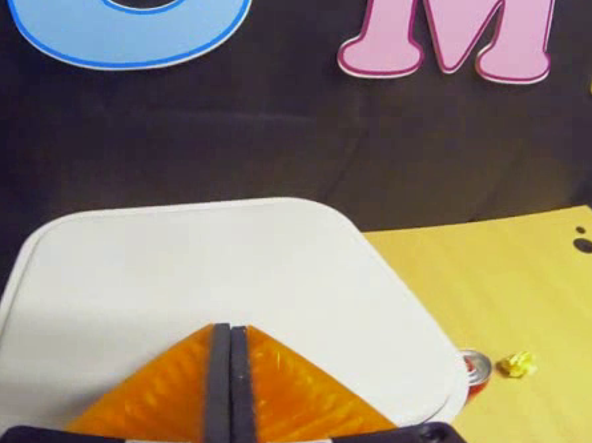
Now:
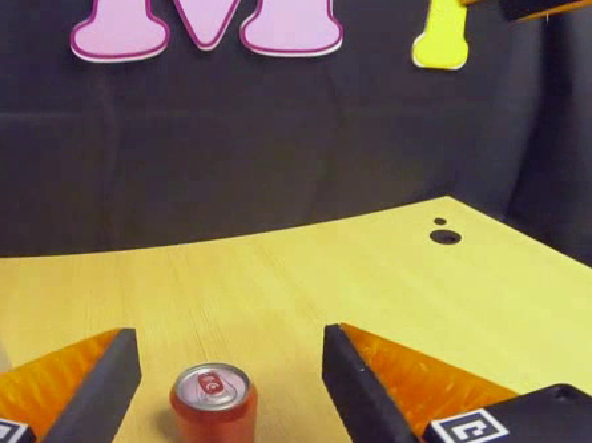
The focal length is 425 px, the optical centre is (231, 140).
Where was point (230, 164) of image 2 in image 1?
[439, 169]
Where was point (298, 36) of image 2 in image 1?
[518, 66]
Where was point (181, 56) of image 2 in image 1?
[425, 76]
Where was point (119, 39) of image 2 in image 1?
[380, 58]
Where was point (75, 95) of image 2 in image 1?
[330, 103]
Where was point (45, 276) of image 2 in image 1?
hidden
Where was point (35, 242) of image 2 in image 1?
hidden
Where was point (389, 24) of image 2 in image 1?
[575, 55]
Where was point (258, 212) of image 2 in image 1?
[447, 210]
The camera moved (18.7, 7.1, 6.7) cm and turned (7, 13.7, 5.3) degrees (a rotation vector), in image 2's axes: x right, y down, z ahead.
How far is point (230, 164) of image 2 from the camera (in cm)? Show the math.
Same point in image 1: (439, 169)
Lens distortion: too large to triangulate
Depth ≈ 61.3 cm
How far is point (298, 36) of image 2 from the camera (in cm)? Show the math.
Same point in image 1: (518, 66)
Lens distortion: too large to triangulate
Depth ≈ 55.4 cm
